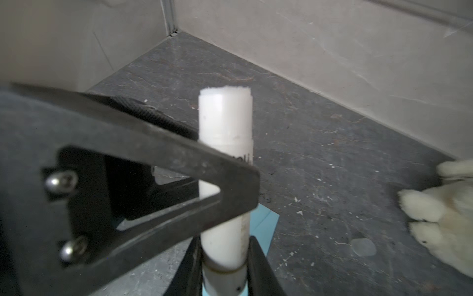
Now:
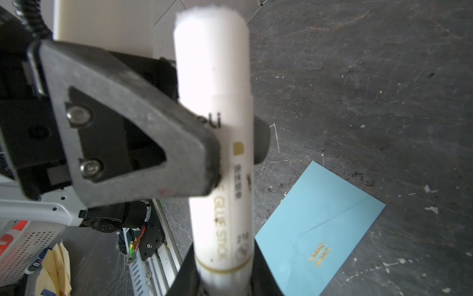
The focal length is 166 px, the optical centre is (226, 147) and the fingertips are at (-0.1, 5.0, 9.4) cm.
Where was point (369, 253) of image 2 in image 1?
[275, 255]
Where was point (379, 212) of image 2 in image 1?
[276, 221]
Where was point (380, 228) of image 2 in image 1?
[278, 233]
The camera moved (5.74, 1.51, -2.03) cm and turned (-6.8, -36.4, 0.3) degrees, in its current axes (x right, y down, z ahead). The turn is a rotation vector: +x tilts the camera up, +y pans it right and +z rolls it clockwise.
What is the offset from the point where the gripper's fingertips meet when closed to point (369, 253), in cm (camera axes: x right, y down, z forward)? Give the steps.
In image 1: (275, 255)
Lens distortion: small
Corrected for the turn = (275, 255) rotated by (6.8, 36.4, -0.3) degrees = (431, 277)
Disparity in x = 431 - 369 = 62 px
Pixels from centre = 431 - 226 = 205 px
Depth = (focal length × move right - pixels from centre × move ahead) / disparity = (166 × 5.74 - 205 × (-2.03)) / 62 = (952.84 - (-416.15)) / 62 = 1368.99 / 62 = 22.1 cm
Right of the camera ≈ 19.2 cm
Down from the camera ≈ 13.2 cm
Offset = (right, down, depth) - fingertips = (19.2, 13.2, 22.1) - (-0.1, 5.0, 9.4) = (19.3, 8.2, 12.7) cm
Would the fingertips close on that exact spot? no
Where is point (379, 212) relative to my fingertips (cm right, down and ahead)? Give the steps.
In image 1: (276, 221)
Lens distortion: small
Corrected for the turn = (276, 221) rotated by (6.8, 36.4, -0.3) degrees = (438, 231)
Disparity in x = 438 - 379 = 59 px
Pixels from centre = 438 - 226 = 212 px
Depth = (focal length × move right - pixels from centre × move ahead) / disparity = (166 × 5.74 - 212 × (-2.03)) / 59 = (952.84 - (-430.36)) / 59 = 1383.2 / 59 = 23.4 cm
Right of the camera ≈ 21.7 cm
Down from the camera ≈ 8.5 cm
Offset = (right, down, depth) - fingertips = (21.7, 8.5, 23.4) - (-0.1, 5.0, 9.4) = (21.8, 3.5, 14.0) cm
Would the fingertips close on that exact spot? no
